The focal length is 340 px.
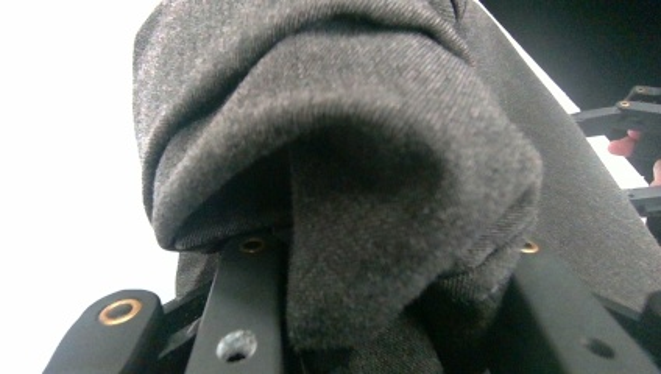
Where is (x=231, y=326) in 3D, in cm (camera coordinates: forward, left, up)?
(5.7, 1.6, -2.4)

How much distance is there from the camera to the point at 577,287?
63 millimetres

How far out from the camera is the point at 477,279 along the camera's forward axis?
62 mm

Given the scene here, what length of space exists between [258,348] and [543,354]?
0.045m

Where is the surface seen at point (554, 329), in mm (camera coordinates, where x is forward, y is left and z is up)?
(54, -36, -23)

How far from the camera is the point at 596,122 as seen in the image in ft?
0.954

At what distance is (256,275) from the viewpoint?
0.069 meters

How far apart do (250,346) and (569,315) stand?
2.11 inches

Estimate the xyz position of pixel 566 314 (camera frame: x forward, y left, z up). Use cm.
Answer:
(5.7, -4.0, -2.2)

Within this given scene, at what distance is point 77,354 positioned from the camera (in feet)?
0.174

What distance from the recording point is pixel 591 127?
0.296 metres

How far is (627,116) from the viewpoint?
10.73 inches

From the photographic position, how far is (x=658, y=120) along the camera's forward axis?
25.7 cm

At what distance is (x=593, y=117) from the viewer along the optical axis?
11.41 inches
